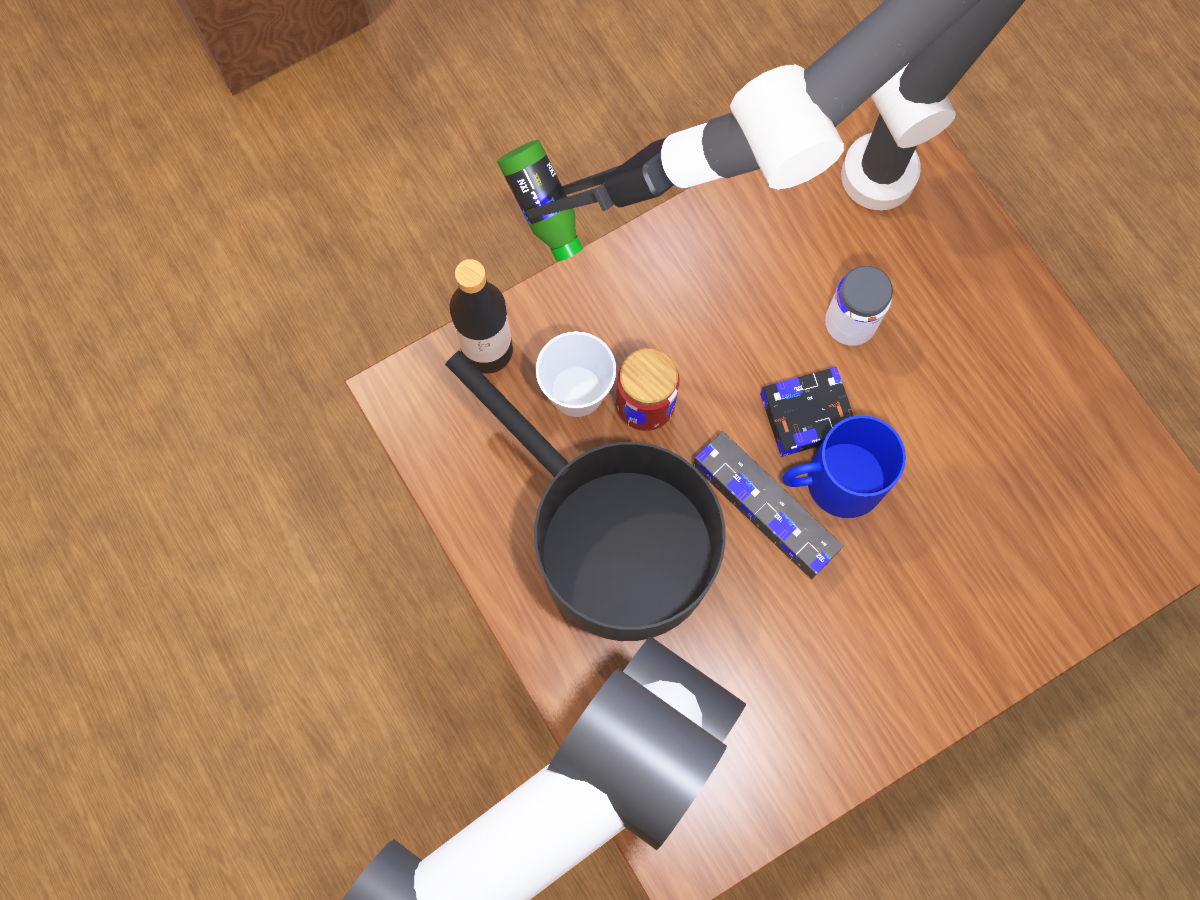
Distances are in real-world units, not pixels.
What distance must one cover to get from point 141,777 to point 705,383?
1238mm

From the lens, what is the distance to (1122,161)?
254.4cm

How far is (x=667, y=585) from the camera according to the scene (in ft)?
5.061

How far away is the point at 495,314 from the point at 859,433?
1.392 ft

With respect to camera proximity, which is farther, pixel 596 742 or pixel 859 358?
pixel 859 358

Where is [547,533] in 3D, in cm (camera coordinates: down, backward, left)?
(9.4, -155.8, 5.9)

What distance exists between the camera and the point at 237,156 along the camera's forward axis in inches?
100.02

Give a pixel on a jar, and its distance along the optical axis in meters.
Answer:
(647, 389), 1.494 meters

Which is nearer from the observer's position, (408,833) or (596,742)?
(596,742)

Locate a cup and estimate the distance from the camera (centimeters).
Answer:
(576, 372), 160.8 centimeters

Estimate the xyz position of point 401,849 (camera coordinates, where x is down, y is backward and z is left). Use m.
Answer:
(0.338, -1.173, 0.168)

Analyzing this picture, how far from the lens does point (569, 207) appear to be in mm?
1291

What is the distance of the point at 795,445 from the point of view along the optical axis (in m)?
1.560

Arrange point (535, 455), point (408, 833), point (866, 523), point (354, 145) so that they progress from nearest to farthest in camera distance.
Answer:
point (535, 455) → point (866, 523) → point (408, 833) → point (354, 145)

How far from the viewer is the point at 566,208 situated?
1.294 m

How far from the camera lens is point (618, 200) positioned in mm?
1234

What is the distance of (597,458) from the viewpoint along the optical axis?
4.916ft

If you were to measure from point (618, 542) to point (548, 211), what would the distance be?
41.4 centimetres

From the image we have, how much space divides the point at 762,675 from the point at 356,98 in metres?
1.520
